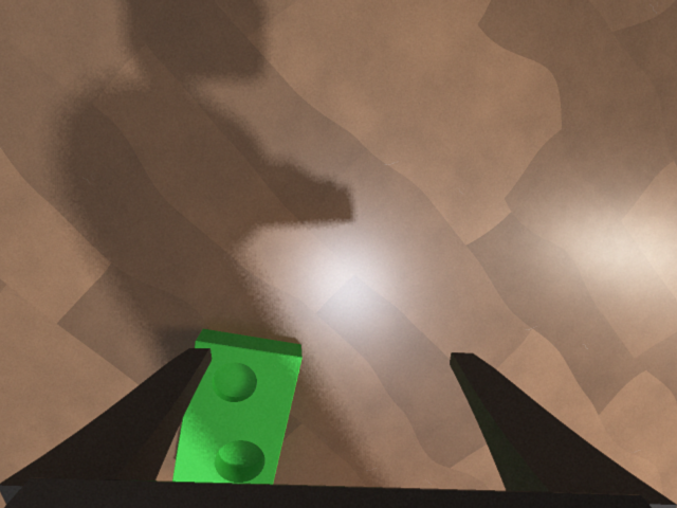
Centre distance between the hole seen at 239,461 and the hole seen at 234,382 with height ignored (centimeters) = 5.7 centimeters
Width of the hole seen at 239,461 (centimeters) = 3.2 centimeters
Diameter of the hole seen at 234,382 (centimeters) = 2.7 centimeters
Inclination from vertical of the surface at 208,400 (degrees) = 90 deg
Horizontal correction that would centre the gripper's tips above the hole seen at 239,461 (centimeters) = 13.0 centimeters
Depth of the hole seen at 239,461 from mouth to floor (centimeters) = 1.2 centimeters
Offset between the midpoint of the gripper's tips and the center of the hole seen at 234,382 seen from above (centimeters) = 7.9 centimeters
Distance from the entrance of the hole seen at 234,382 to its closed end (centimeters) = 0.5 centimeters
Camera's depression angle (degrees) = 76 deg
